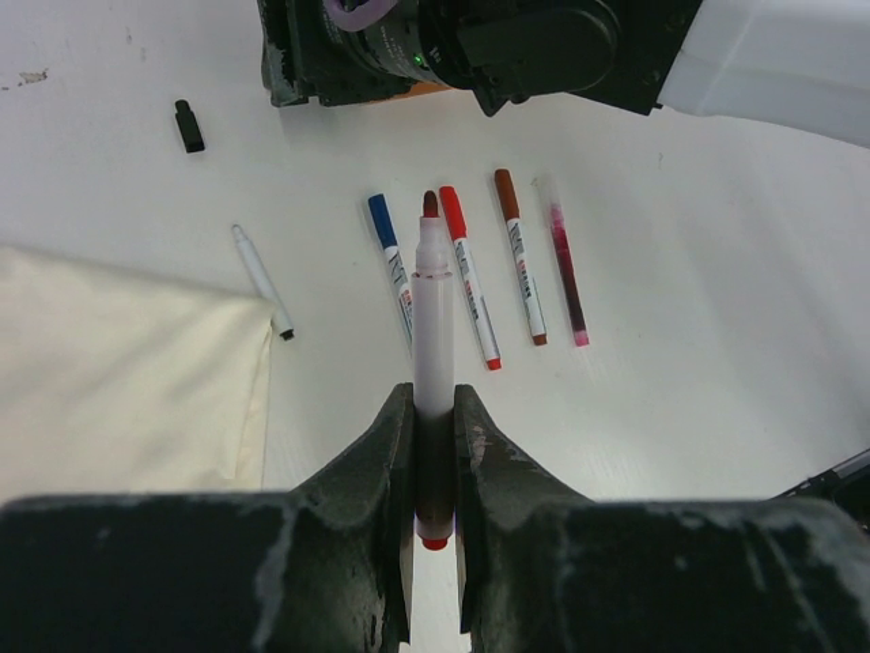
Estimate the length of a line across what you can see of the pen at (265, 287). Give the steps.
Actual size ~ 8.4 cm
Opposite edges: (235, 224), (290, 338)
Apparent size = sqrt((290 - 235)**2 + (338 - 224)**2) = 127 px
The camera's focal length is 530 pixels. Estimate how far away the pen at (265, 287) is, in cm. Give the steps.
Distance from the camera = focal length * actual size / apparent size = 530 * 8.4 / 127 = 35.1 cm
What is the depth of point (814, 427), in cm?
46.5
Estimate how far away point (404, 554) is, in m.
0.09
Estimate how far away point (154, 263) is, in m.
0.33
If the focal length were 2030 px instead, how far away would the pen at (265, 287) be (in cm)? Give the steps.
Distance from the camera = focal length * actual size / apparent size = 2030 * 8.4 / 127 = 134.3 cm
